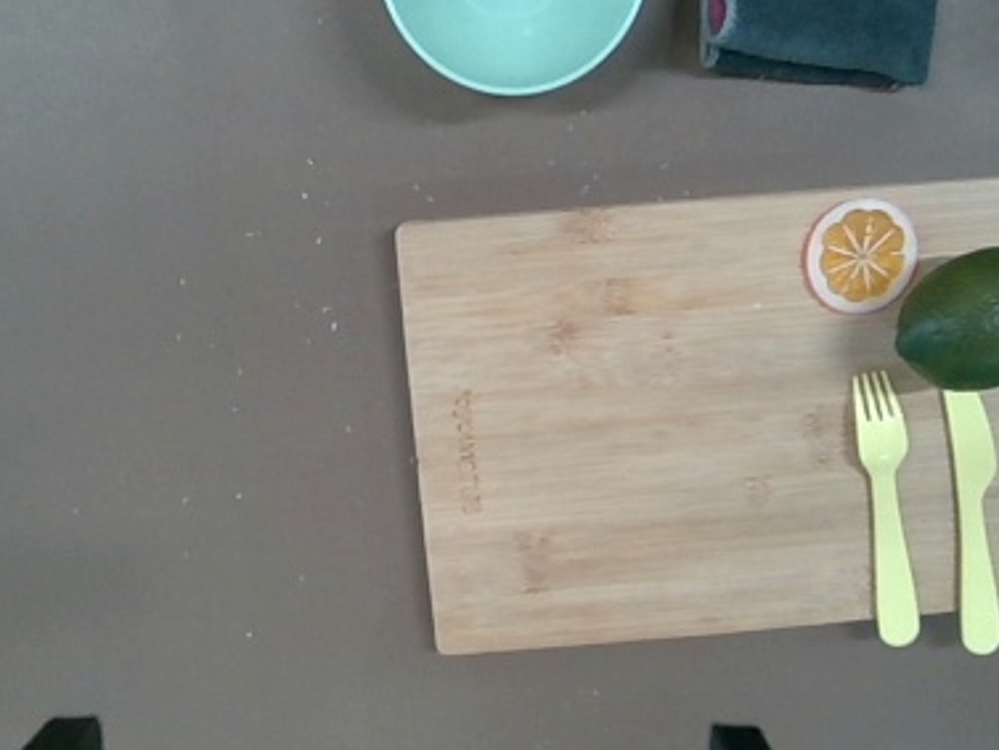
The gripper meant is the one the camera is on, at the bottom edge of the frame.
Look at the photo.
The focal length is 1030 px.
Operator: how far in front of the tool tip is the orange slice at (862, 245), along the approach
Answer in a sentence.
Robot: It's 0.364 metres.
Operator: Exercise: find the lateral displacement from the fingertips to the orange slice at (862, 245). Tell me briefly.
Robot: Estimate: 0.206 metres right.
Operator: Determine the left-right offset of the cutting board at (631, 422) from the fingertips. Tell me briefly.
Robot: Something like 0.093 metres right.
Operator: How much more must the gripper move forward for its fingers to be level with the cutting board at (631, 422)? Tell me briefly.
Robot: 0.378 metres in the pointing direction.
